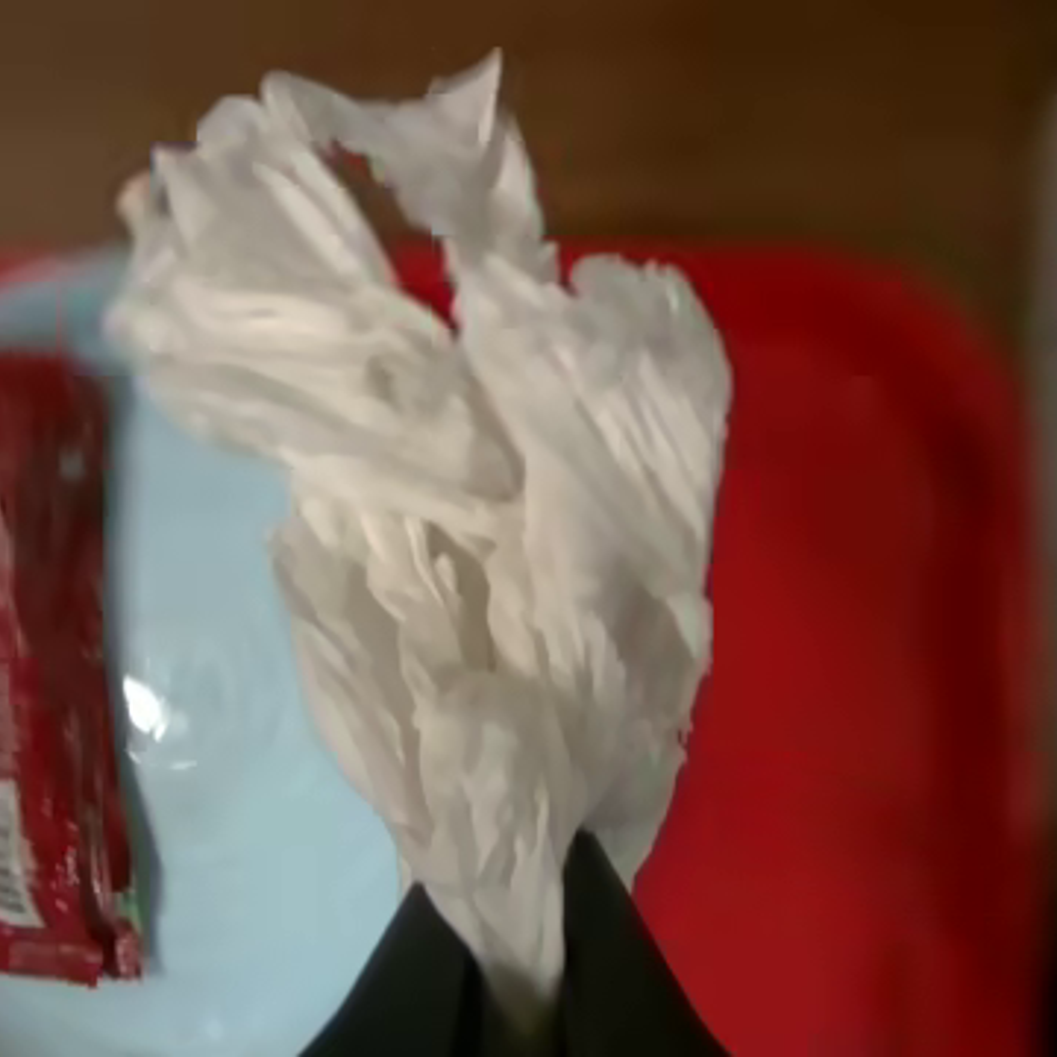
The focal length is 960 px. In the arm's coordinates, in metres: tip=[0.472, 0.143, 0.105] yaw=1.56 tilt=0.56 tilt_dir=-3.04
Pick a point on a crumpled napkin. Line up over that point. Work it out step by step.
Crumpled napkin: pixel (468, 500)
Going straight down, the gripper lands at: (555, 760)
Error right in the image ~ -0.005 m
Error up in the image ~ 0.039 m
Image right, in the arm's axes = (cos(yaw), sin(yaw)) = (cos(1.56), sin(1.56)) = (0.011, 1.000)
Image up, in the arm's axes = (-sin(yaw), cos(yaw)) = (-1.000, 0.011)
Move = error right * image right + error up * image up = -0.005 * (0.011, 1.000) + 0.039 * (-1.000, 0.011) = (-0.039, -0.005) m
Goal = tip + move = (0.472, 0.143) + (-0.039, -0.005) = (0.433, 0.138) m
Distance to move = sqrt((-0.039)**2 + (-0.005)**2) = 0.039 m
Lined up already (within 0.02 m)? 0.039 >= 0.02, so no
